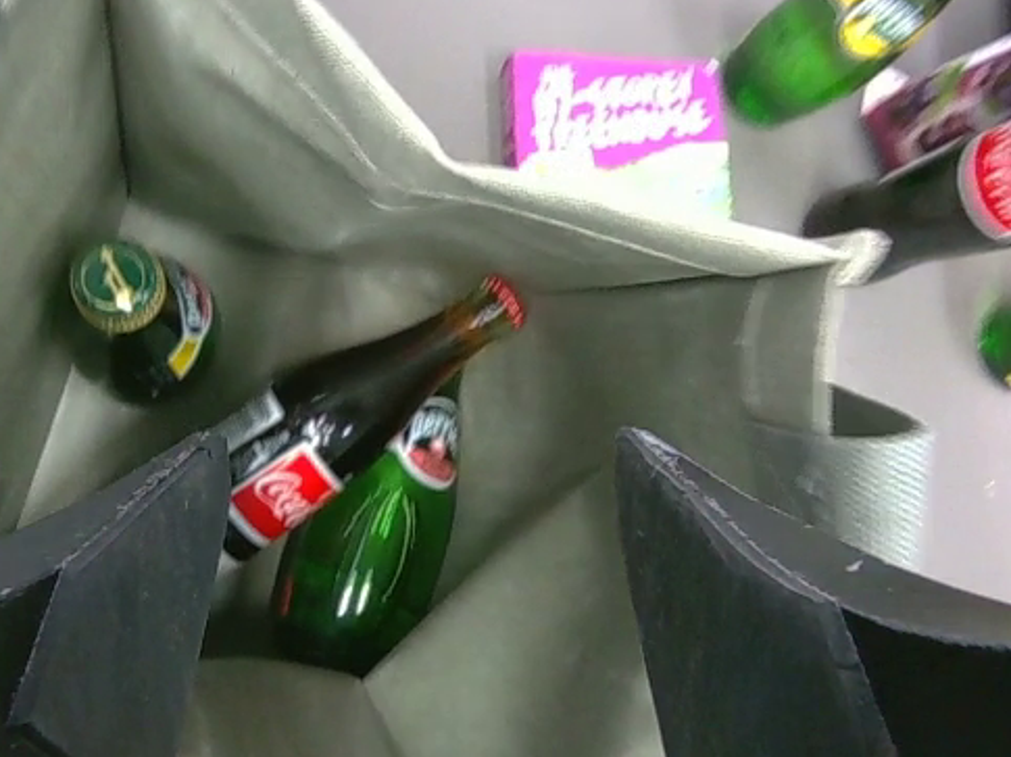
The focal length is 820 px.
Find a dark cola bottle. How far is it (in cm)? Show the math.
Position in the image: (340, 428)
Edges: (319, 357), (388, 443)
Span in the image = sqrt((388 - 319)^2 + (443 - 357)^2) = 110 px
Physical span: about 5.2 cm
Distance from the camera = focal length * physical span / span in the image = 820 * 5.2 / 110 = 38.8 cm
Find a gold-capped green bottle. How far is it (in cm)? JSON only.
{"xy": [138, 315], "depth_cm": 25.6}
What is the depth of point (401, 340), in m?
0.38
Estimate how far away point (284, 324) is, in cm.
44.2
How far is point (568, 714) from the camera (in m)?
0.24
